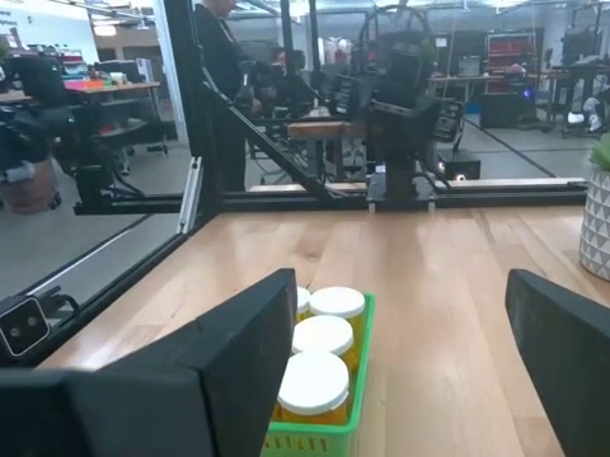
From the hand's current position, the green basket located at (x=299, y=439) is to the left.
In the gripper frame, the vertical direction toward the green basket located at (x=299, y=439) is down.
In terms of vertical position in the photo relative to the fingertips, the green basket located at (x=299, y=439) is further down.
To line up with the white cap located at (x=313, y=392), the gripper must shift left.
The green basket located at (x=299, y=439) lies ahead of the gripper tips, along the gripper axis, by 8.1 cm.
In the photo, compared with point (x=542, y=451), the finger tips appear higher.
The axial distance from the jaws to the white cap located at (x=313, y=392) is 9.3 cm.
